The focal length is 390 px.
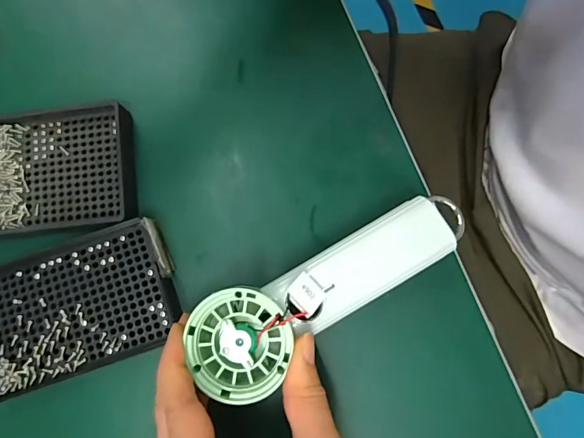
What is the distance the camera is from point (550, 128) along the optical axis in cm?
32.8

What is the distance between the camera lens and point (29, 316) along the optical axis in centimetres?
25.9

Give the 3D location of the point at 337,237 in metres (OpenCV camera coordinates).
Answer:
(0.032, 0.013, 0.284)

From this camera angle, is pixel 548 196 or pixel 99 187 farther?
pixel 548 196

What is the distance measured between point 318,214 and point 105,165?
0.526 feet

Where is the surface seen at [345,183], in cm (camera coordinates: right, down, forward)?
(3.9, -2.6, 29.2)

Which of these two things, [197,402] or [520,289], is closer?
[197,402]

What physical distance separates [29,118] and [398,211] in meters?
0.27

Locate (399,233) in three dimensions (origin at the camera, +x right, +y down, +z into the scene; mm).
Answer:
(66, 9, 249)

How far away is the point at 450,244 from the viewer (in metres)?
0.25

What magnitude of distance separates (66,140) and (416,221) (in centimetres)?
25.4

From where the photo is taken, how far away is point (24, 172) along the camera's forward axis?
274 mm

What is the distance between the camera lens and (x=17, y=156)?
10.83 inches

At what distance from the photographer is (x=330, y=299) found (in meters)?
0.24

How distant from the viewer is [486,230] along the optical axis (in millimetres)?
425

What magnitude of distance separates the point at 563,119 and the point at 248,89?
24.1cm

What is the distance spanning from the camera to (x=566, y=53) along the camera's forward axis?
0.29 metres

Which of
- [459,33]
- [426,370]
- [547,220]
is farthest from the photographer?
[459,33]

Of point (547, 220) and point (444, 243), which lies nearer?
point (444, 243)

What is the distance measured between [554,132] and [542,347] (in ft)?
0.73

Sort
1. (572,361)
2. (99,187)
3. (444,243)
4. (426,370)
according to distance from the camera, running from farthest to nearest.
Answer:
(572,361), (426,370), (99,187), (444,243)

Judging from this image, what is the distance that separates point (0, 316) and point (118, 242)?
0.316 ft

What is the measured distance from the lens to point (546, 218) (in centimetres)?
34.0
